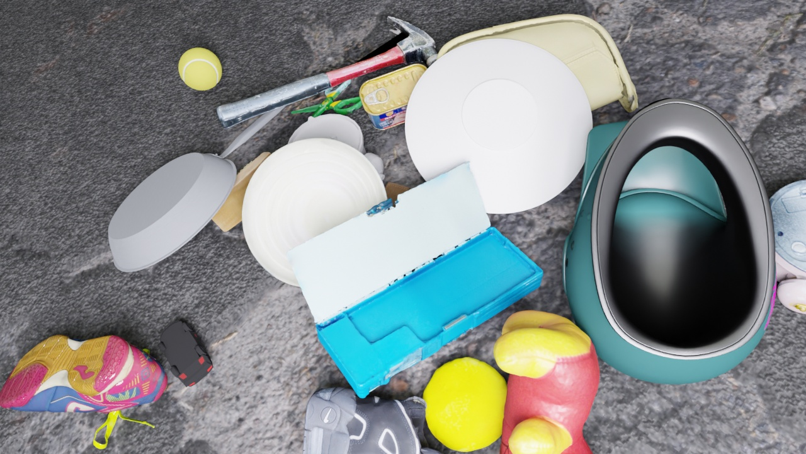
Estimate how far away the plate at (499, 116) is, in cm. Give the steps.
Edges: (404, 126), (592, 126)
Real size across the view ≈ 22.7 cm
Size in the image = 592 - 404 = 188 px
Focal length ≈ 580 px
Distance = focal length · real size / size in the image = 580 · 22.7 / 188 = 70.0 cm
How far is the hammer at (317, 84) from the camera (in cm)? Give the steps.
Edges: (216, 109), (430, 36)
Real size across the view ≈ 32.8 cm
Size in the image = √((430 - 216)² + (109 - 36)²) = 226 px
Distance = focal length · real size / size in the image = 580 · 32.8 / 226 = 84.2 cm
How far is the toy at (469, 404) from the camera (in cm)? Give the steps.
Edges: (464, 357), (464, 452)
Real size across the view ≈ 9.8 cm
Size in the image = 452 - 357 = 95 px
Distance = focal length · real size / size in the image = 580 · 9.8 / 95 = 59.8 cm
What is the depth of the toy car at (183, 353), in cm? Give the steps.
Edges: (170, 324), (200, 380)
Real size across the view ≈ 7.7 cm
Size in the image = √((200 - 170)² + (380 - 324)²) = 64 px
Distance = focal length · real size / size in the image = 580 · 7.7 / 64 = 69.8 cm
